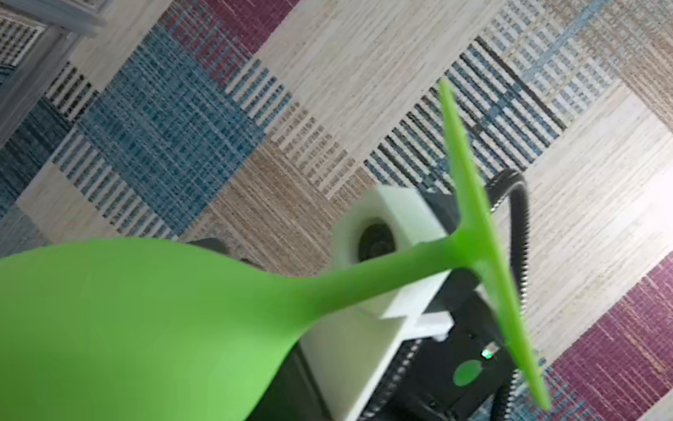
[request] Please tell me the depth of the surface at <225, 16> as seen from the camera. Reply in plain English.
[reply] The surface at <225, 16> is at a depth of 78.1 centimetres.
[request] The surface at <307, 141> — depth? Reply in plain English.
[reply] Measured from the camera, the surface at <307, 141> is 78.2 centimetres away.
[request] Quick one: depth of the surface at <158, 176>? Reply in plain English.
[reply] From the lens, the surface at <158, 176> is about 81.6 centimetres away.
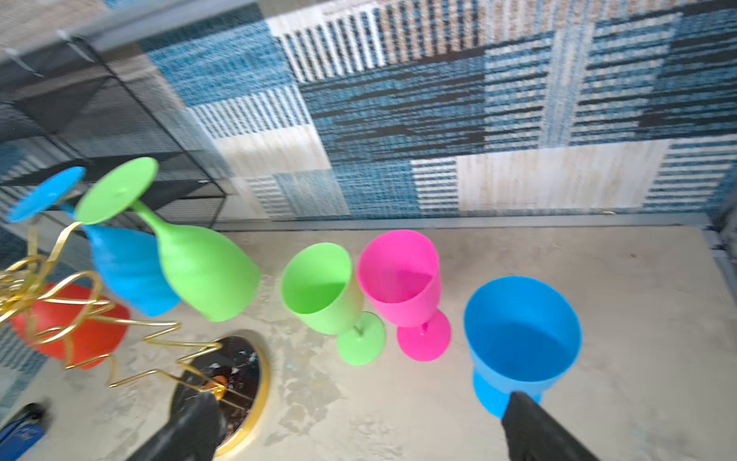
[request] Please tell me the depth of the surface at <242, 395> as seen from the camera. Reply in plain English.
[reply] The surface at <242, 395> is at a depth of 43.0 centimetres.
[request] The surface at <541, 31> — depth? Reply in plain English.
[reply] Measured from the camera, the surface at <541, 31> is 33.7 centimetres away.
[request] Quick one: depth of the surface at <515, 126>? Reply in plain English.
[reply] From the lens, the surface at <515, 126> is about 42.1 centimetres away.
